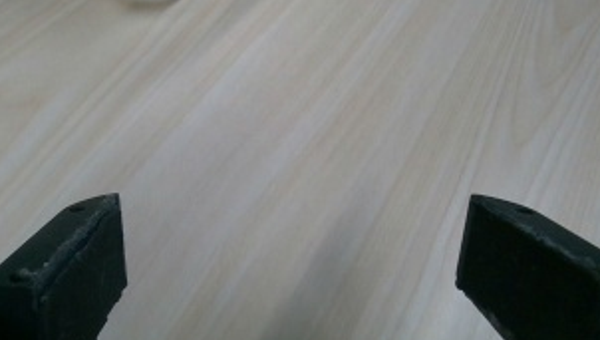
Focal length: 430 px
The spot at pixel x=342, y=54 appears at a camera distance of twenty centimetres.
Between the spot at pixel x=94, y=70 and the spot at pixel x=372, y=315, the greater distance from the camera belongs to the spot at pixel x=94, y=70.
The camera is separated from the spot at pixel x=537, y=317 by eight centimetres.
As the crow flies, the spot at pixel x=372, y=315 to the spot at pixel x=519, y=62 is fourteen centimetres.
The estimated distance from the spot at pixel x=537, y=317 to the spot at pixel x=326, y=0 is eighteen centimetres.
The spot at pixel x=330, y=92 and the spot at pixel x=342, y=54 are two centimetres apart.
